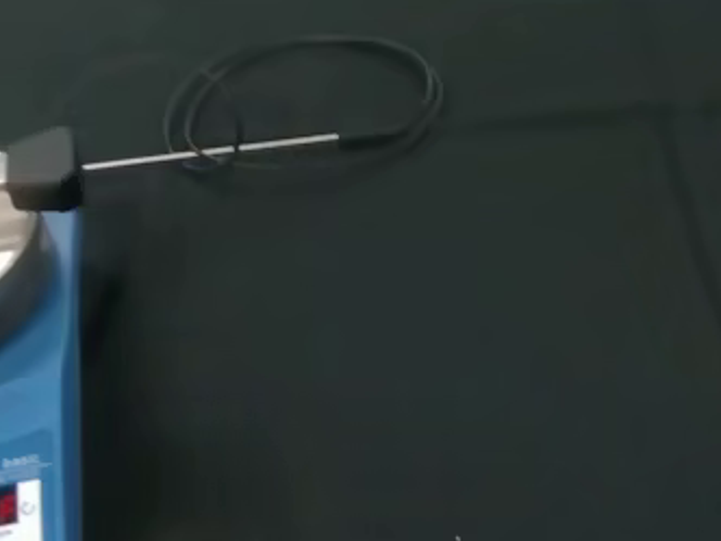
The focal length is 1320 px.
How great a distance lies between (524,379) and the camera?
0.63 metres

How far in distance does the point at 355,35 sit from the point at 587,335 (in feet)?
0.97

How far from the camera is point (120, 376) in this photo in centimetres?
65.3

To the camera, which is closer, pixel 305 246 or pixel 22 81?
pixel 305 246

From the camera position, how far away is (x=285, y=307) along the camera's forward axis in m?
0.68

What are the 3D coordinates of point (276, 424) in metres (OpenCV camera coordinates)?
(-0.038, 0.071, 0.622)

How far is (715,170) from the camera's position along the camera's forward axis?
0.72m

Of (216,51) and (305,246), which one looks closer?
(305,246)

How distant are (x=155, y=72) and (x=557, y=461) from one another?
0.38m

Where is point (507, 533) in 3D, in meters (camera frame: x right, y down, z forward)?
(0.063, 0.112, 0.568)

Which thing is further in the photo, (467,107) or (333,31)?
(333,31)

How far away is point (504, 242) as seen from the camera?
698 mm

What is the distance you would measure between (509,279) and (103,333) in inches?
8.03

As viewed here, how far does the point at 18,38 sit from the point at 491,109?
0.31m

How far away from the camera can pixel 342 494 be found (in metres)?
0.59

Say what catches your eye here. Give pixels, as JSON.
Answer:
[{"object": "coiled black cable", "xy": [305, 107]}]

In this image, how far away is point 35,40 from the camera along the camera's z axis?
34.21 inches

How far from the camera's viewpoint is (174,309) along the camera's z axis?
2.241 feet
